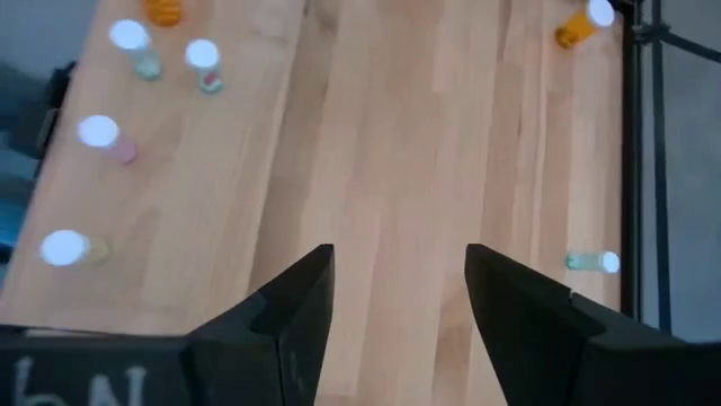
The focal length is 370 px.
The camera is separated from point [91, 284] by 0.320 meters.
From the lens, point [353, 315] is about 0.424 meters away.
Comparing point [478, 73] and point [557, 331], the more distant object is point [478, 73].
